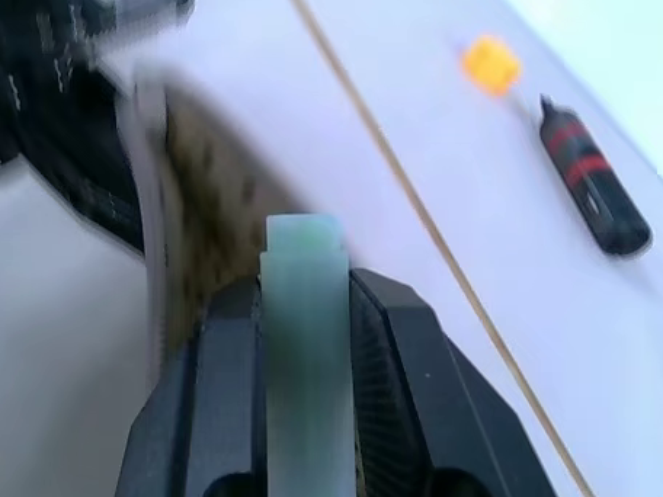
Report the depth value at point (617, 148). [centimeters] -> Looks like 59.1 centimeters.
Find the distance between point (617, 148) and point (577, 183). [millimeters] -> It's about 185 millimeters.
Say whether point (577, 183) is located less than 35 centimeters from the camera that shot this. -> no
